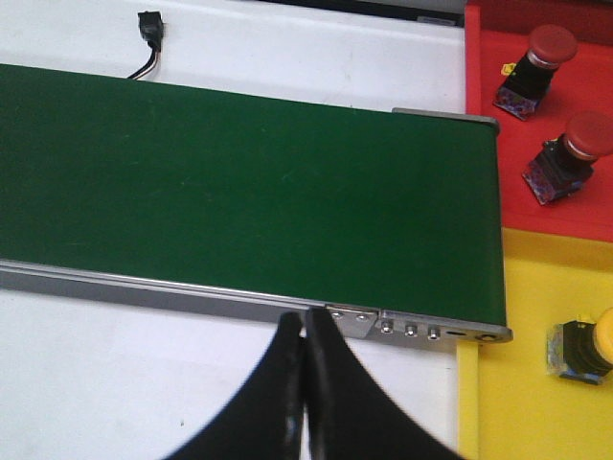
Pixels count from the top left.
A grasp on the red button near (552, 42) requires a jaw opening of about 4 cm.
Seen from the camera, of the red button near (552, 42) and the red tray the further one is the red tray.
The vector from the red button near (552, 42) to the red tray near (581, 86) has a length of 11 cm.
